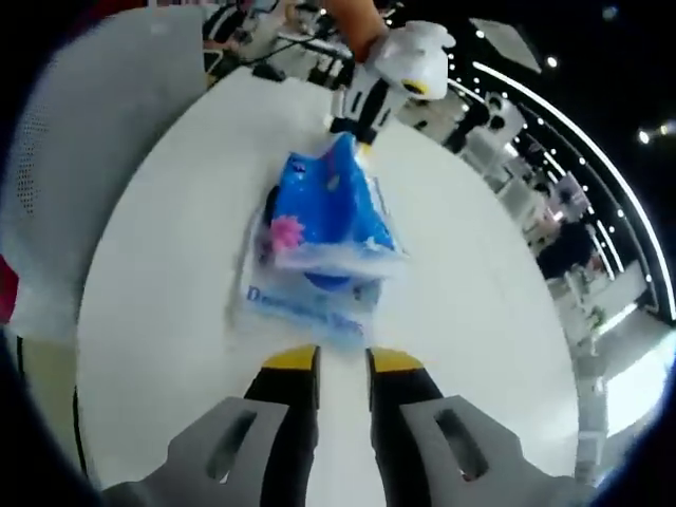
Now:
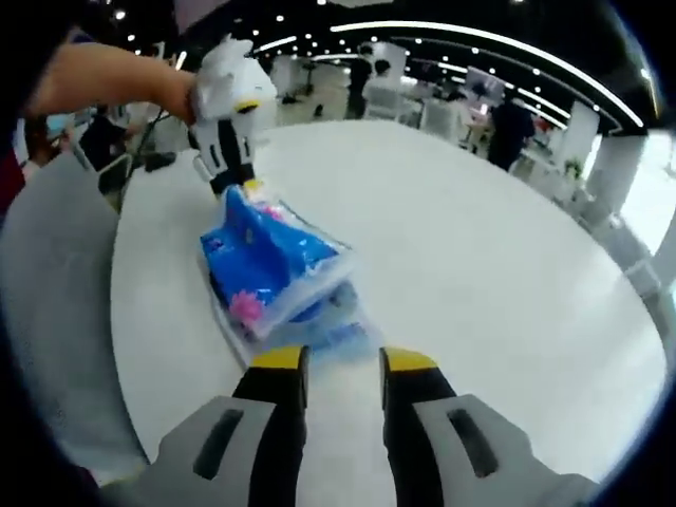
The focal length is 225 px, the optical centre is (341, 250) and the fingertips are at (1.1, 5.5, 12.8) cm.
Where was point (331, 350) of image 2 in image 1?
[325, 328]
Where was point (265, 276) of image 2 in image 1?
[322, 222]
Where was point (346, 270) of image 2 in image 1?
[388, 273]
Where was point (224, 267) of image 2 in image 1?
[291, 190]
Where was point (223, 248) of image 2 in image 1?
[302, 175]
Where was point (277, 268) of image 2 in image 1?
[337, 224]
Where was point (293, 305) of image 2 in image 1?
[324, 263]
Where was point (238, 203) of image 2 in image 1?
[345, 151]
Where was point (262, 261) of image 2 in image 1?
[328, 209]
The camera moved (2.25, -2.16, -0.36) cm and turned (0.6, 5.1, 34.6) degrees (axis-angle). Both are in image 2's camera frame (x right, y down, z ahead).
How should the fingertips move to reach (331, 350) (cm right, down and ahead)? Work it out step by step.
Same point in image 1: (325, 328)
Lens distortion: too large to triangulate
Estimated depth ≈ 17.1 cm
Right of the camera ≈ -0.9 cm
Down from the camera ≈ 8.2 cm
Offset = (right, down, depth) − fingertips = (-0.9, 8.2, 17.1) − (1.1, 5.5, 12.8) = (-2.0, 2.7, 4.3) cm
Is that point where the fingertips would close? no
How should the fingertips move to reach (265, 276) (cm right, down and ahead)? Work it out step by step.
Same point in image 1: (322, 222)
Lens distortion: small
With the camera's turn undone = (322, 222) rotated by (-0.6, -5.1, -34.6) degrees = (291, 246)
Shift in y = 246 − 276 = -30 px
Pixels from centre = 246 − 250 = -4 px
Depth = (focal length × move down − pixels from centre × move ahead) ÷ shift = (225 × (-2.16) − (-4) × (-0.36)) ÷ (-30) = (-486 − 1.44) ÷ (-30) = -487.44 ÷ (-30) = 16.2 cm
Right of the camera ≈ -5.7 cm
Down from the camera ≈ 2.0 cm
Offset = (right, down, depth) − fingertips = (-5.7, 2.0, 16.2) − (1.1, 5.5, 12.8) = (-6.8, -3.5, 3.4) cm
Is that point where the fingertips would close? no
